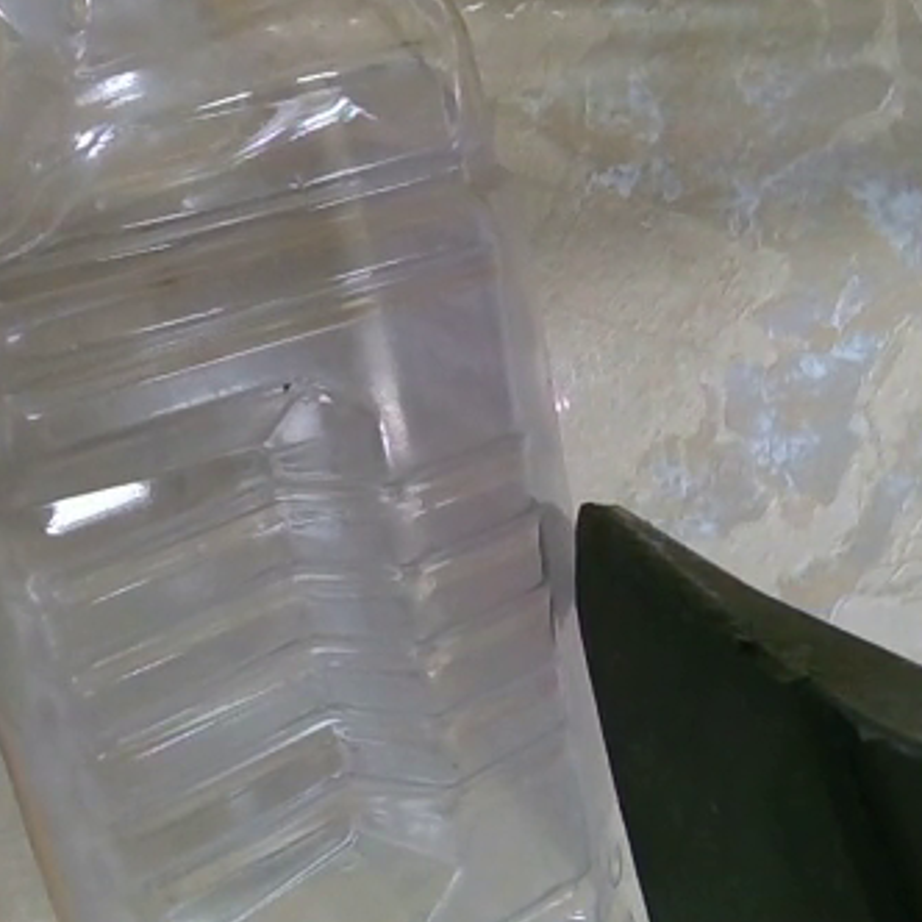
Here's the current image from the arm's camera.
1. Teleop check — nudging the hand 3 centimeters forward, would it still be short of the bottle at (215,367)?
No
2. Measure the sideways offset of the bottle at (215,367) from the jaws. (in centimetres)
0.5 centimeters left
